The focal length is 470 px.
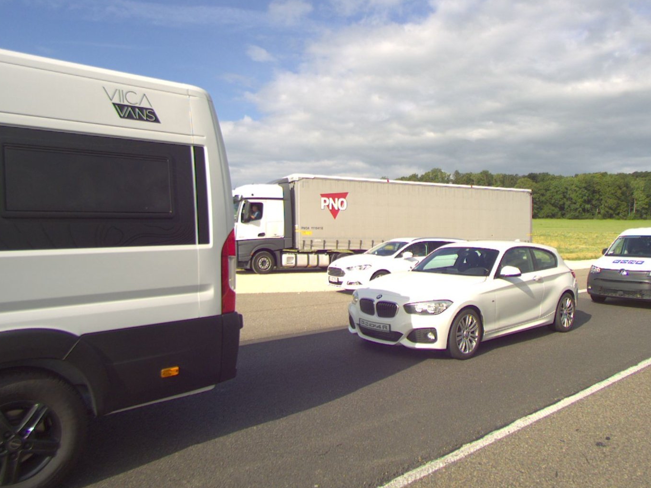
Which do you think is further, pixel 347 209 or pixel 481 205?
pixel 481 205

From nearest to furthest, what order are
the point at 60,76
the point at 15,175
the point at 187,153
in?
1. the point at 60,76
2. the point at 187,153
3. the point at 15,175

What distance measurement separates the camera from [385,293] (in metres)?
5.96

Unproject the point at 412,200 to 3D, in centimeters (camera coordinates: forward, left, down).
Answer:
(2227, -414, -200)

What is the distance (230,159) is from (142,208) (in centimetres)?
79

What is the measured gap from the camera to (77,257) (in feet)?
9.24

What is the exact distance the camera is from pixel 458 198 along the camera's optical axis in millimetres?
23351

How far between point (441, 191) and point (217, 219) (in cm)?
2074

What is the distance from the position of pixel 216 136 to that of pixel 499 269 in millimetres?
4453

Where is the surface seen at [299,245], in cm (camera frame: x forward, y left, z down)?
(2014, 109, 5)

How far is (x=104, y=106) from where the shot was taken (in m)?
2.99

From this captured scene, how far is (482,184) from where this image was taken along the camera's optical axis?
23.9 metres

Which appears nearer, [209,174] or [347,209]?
[209,174]

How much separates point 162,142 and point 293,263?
55.5 ft

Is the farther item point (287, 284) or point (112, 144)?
point (287, 284)

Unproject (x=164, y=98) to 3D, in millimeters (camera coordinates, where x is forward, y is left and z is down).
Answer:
(3221, 1081, -941)

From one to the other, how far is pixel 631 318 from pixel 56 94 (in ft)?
31.1

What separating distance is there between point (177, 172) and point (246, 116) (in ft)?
2.04

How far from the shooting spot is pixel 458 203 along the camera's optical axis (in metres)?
23.3

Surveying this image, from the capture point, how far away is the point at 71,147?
2.83 m

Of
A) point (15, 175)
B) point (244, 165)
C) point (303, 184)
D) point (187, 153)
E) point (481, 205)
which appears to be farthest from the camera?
point (481, 205)

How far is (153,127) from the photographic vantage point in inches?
124

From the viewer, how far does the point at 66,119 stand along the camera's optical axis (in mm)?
2843
